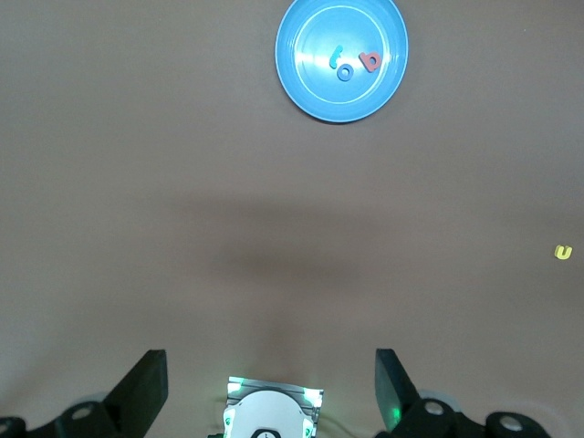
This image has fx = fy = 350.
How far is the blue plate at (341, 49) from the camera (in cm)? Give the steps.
Actual size ≈ 19.5 cm
Opposite edges: (276, 61), (406, 61)
Apparent size = 406 - 276 = 130 px
Distance from the camera = focal length · actual size / apparent size = 350 · 19.5 / 130 = 52.5 cm
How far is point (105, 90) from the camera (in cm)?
56.3
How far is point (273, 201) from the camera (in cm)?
60.9
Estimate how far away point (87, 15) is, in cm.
53.4
